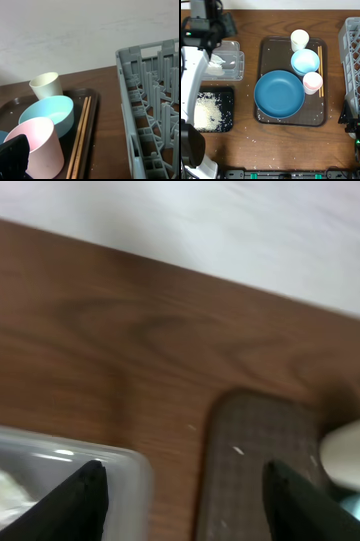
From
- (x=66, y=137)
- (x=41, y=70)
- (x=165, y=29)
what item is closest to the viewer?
(x=66, y=137)

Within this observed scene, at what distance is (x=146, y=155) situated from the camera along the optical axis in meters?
0.26

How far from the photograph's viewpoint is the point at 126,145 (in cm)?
28.5

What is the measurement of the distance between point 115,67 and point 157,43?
0.19 m

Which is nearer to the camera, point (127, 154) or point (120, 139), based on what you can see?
point (127, 154)

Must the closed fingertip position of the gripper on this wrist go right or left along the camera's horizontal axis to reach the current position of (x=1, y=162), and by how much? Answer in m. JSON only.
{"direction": "left", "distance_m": 0.049}

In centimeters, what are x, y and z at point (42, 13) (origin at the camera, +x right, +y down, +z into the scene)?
(-15.3, -25.2, 54.7)

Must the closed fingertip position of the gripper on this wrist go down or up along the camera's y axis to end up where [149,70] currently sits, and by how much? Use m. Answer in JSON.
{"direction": "up", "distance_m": 0.090}

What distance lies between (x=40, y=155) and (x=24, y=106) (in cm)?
30.8

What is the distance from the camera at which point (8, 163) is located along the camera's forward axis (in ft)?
0.27

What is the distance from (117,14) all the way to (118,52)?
166 mm

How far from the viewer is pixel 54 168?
0.828ft

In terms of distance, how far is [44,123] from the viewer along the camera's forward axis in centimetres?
27.3

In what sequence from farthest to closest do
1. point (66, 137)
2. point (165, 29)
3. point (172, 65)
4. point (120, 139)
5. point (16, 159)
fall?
point (165, 29), point (172, 65), point (66, 137), point (120, 139), point (16, 159)

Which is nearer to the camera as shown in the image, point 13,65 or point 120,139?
point 120,139

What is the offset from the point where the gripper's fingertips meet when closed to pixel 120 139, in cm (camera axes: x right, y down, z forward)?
(5.0, 6.0, 20.7)

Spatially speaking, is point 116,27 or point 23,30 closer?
point 116,27

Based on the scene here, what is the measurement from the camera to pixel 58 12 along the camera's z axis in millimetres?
539

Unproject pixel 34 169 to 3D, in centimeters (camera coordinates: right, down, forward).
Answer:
(-7.6, 11.2, 23.4)

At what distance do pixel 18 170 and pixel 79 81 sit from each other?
1.560ft

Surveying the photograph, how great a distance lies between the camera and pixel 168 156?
0.797 ft

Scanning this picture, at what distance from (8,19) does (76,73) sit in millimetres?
291

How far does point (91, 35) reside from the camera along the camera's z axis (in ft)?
1.84

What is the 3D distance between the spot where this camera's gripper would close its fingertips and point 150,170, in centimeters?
17.3

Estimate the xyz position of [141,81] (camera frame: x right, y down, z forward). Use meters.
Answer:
(0.144, -0.021, 0.435)

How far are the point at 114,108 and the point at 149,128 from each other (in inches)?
4.50

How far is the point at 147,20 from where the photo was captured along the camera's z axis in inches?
20.32
